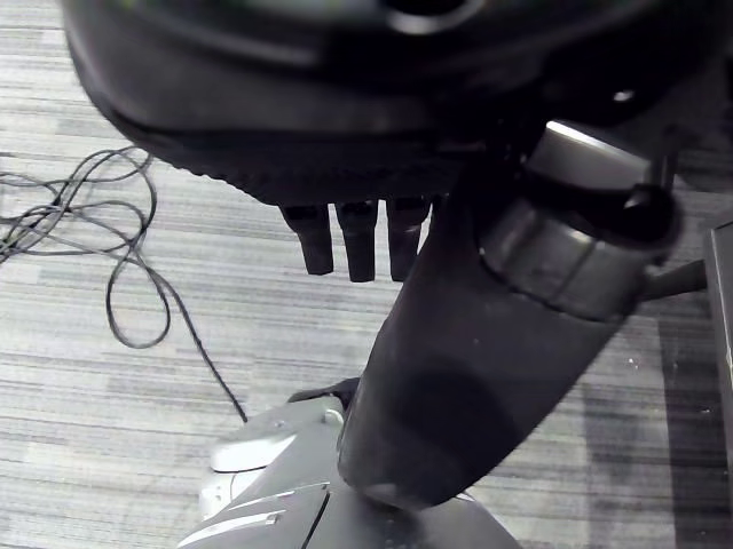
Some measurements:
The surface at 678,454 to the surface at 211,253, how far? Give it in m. 0.892 m
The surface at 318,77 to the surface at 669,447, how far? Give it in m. 0.804 m
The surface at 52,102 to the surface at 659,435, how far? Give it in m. 1.293 m
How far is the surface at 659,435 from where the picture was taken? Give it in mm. 599 mm
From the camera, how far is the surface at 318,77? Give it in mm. 43 mm
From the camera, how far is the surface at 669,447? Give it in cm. 59.5 cm
